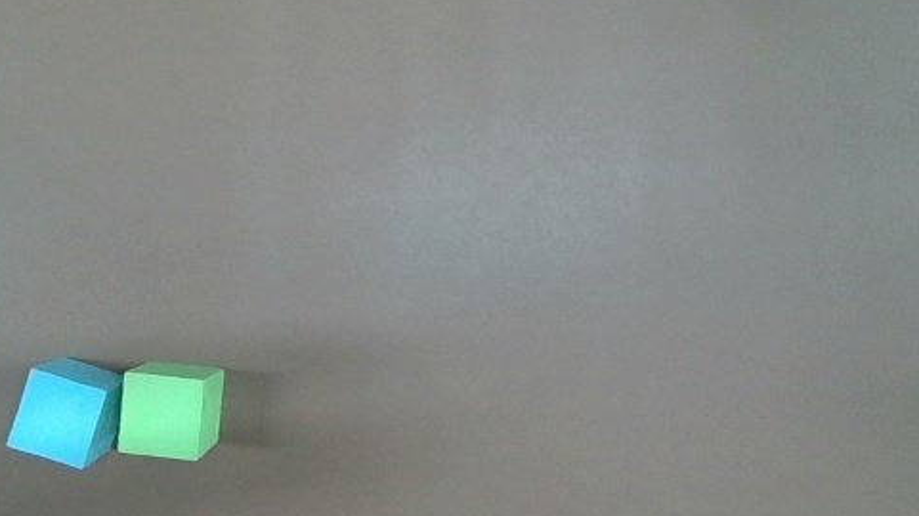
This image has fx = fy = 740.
how wide the light blue cube is?
7.2 cm.
At what distance from the camera does the green block appear?
53.8 cm.
distance from the green block at pixel <170, 402> to the light blue cube at pixel <65, 423>?
7.9 cm.
